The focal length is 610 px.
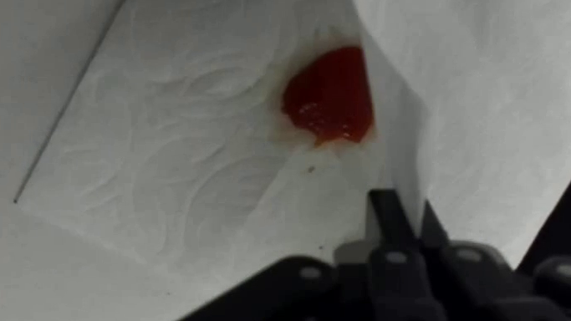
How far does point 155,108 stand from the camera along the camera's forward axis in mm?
202

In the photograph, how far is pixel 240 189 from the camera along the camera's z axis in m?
0.216

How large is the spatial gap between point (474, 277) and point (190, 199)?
0.387 feet

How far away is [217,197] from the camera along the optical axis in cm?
21.5

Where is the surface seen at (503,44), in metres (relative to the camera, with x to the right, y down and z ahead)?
(0.072, -0.038, 0.203)

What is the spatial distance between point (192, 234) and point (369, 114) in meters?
0.075

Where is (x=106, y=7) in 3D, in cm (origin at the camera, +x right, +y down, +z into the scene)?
(-5.5, -4.7, 19.0)

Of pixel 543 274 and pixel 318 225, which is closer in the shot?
pixel 543 274

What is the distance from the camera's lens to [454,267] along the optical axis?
12.3 cm

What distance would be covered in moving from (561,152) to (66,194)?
167mm

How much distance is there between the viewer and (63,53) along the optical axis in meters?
0.191

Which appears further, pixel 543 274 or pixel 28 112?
pixel 28 112

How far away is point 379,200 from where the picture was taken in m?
0.157

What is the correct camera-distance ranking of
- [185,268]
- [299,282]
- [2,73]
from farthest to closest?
[185,268] > [2,73] > [299,282]

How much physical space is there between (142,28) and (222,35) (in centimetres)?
2.5

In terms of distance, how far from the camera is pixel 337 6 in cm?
20.3

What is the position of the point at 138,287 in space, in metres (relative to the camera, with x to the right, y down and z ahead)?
(-0.053, 0.046, 0.220)

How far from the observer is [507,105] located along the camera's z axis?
20.4 centimetres

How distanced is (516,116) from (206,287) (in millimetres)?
124

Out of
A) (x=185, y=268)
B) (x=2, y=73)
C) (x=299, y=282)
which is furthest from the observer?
(x=185, y=268)

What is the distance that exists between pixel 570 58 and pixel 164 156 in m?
0.141

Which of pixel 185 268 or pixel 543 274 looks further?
pixel 185 268

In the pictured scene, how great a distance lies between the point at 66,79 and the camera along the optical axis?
0.194 m
